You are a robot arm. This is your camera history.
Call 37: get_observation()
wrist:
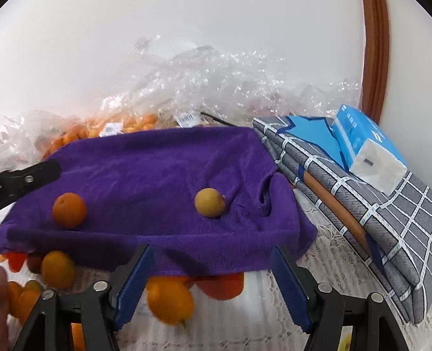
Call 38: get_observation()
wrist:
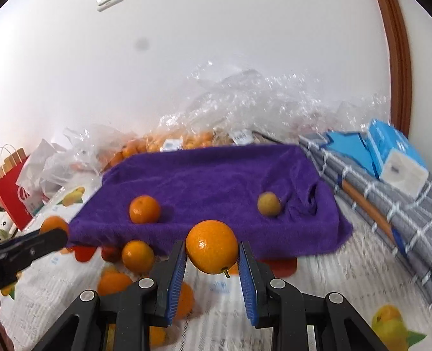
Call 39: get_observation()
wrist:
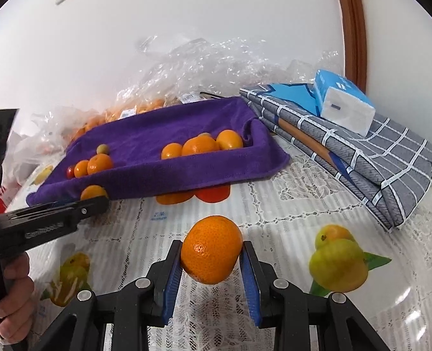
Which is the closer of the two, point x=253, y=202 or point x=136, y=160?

point x=253, y=202

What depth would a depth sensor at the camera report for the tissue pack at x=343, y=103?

236 millimetres

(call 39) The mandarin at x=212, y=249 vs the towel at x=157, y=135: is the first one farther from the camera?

no

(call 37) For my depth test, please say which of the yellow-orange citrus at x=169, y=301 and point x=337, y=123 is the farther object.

point x=337, y=123

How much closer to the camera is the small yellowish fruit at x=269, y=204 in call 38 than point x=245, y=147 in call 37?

54 millimetres

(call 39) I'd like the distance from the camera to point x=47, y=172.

339 millimetres

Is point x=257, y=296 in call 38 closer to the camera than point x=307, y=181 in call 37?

yes

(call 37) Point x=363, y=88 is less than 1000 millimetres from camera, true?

yes

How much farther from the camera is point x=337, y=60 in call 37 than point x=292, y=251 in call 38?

215 millimetres

